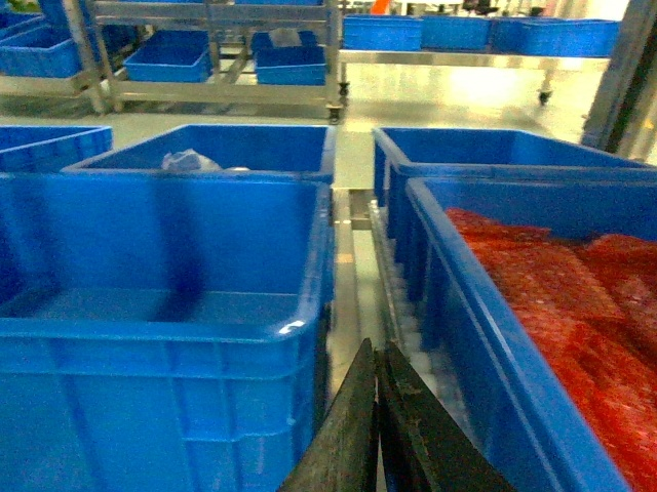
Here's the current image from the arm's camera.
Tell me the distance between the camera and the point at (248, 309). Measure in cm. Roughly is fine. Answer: 55cm
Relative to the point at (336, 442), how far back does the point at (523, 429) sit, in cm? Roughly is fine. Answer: 15cm
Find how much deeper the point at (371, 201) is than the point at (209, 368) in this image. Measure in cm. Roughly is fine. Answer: 77cm
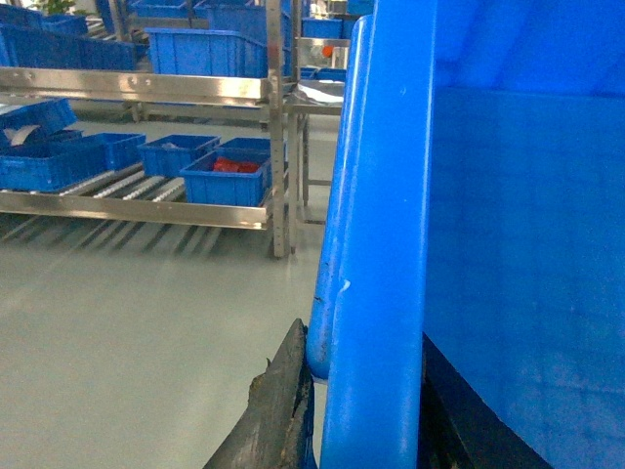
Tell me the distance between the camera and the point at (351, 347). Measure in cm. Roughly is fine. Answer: 7cm
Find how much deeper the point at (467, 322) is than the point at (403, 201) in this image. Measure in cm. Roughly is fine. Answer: 15cm
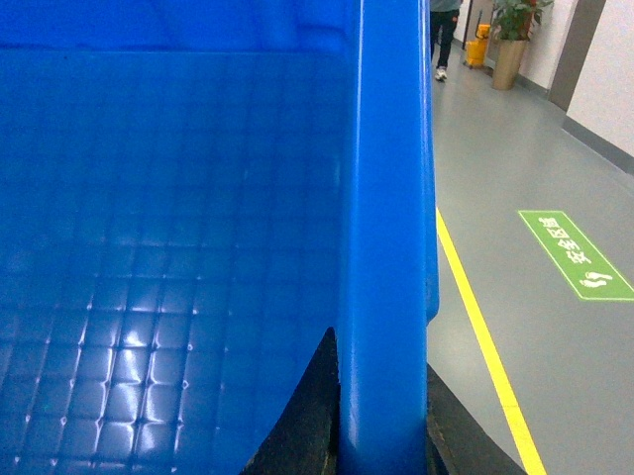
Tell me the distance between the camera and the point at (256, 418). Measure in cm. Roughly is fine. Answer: 22cm
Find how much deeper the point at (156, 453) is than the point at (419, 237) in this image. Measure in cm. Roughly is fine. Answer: 13cm
